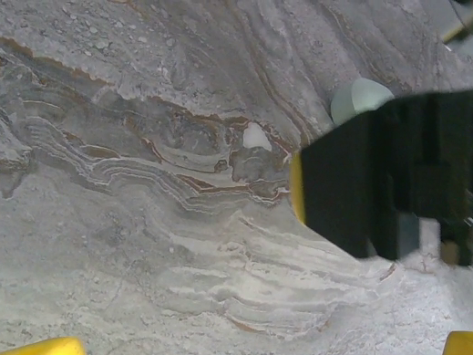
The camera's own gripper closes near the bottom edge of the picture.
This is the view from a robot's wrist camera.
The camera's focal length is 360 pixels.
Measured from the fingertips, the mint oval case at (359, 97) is 212 mm away.
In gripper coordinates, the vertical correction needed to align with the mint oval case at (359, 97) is 41 mm up.
